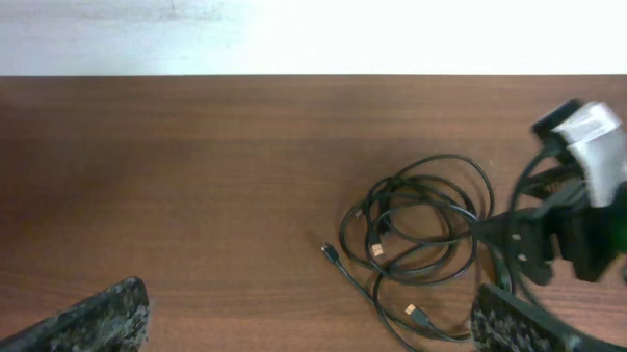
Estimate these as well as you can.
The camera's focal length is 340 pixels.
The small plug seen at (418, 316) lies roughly 373 millimeters from the fingertips.
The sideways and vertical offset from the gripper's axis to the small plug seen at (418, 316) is 127 millimeters right and 264 millimeters down.
